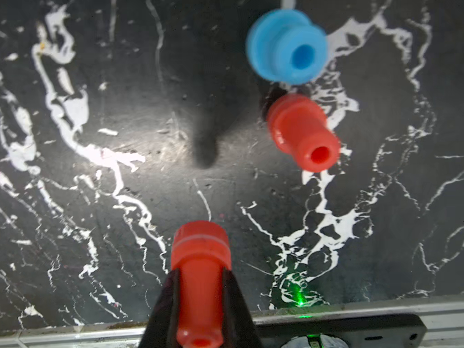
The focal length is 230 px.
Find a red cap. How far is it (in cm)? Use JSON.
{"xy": [302, 136], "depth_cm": 9.4}
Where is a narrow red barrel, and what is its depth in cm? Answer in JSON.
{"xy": [199, 248], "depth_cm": 9.0}
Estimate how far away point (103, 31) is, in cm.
10.7
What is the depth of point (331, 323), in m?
0.220
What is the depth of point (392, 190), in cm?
14.6
